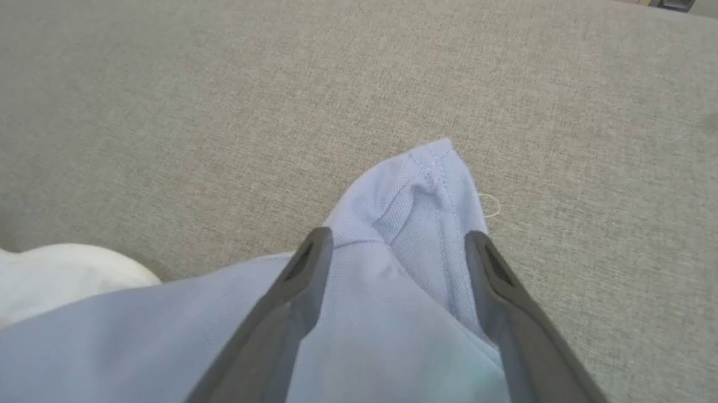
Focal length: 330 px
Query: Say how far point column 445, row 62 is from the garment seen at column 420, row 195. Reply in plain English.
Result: ~9.2 centimeters
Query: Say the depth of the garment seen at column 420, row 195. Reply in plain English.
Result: Roughly 14.3 centimeters from the viewpoint.
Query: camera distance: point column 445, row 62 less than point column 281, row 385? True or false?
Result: false
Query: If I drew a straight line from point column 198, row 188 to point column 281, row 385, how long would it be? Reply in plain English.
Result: Approximately 13.4 centimeters.
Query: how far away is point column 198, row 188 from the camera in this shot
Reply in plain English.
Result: It's roughly 17.7 centimeters from the lens.
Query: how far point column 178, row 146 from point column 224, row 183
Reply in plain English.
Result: Best guess: 4.1 centimeters.
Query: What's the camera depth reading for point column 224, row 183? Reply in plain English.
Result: About 17.5 centimeters from the camera.
